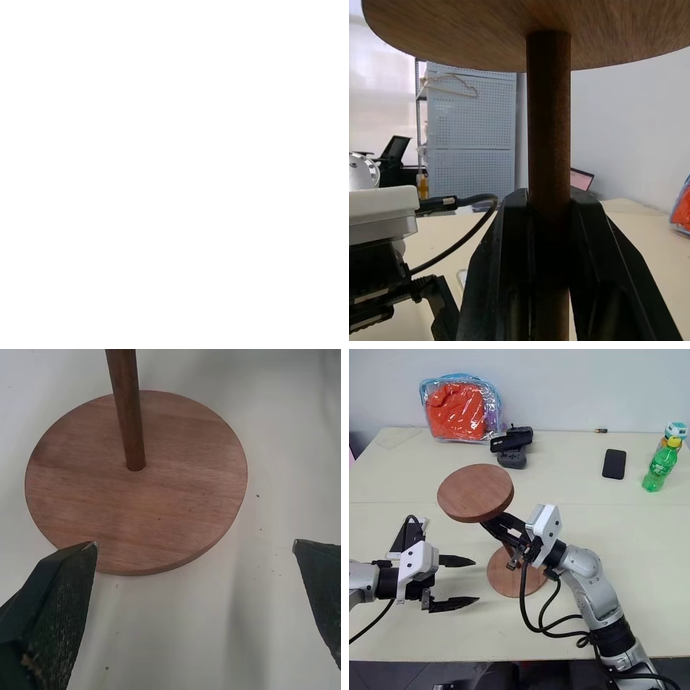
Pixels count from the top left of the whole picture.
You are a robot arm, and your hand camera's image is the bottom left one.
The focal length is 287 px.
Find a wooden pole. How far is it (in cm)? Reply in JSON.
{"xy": [124, 413], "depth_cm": 13.9}
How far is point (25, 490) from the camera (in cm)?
17.3
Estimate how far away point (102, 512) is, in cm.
16.4
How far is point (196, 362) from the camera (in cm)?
24.3
